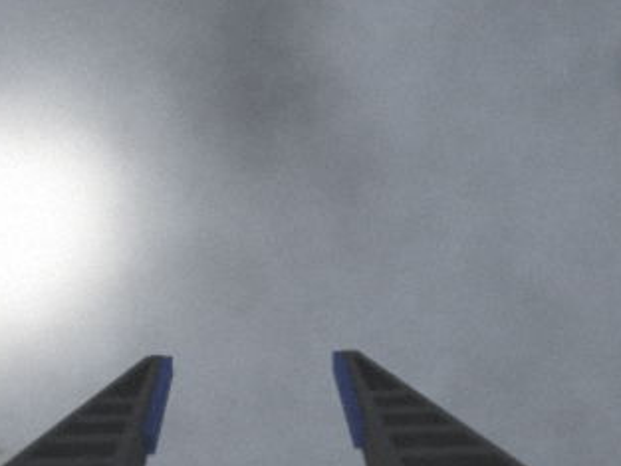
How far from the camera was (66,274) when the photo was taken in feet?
0.70

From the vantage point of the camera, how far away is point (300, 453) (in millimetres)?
246

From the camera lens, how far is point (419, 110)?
0.21 meters

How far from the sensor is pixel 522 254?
0.23m

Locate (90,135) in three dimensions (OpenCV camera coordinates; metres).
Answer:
(-0.077, -0.034, 0.200)

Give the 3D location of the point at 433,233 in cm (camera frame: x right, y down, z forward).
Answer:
(4.5, 0.0, 22.2)

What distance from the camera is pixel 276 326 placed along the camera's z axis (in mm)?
228

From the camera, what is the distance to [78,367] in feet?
0.74

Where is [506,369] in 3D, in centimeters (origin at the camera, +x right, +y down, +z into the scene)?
(7.7, 5.4, 24.1)

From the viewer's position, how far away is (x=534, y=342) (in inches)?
9.39

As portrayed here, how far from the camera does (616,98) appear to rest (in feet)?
0.70

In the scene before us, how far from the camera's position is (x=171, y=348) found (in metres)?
0.23
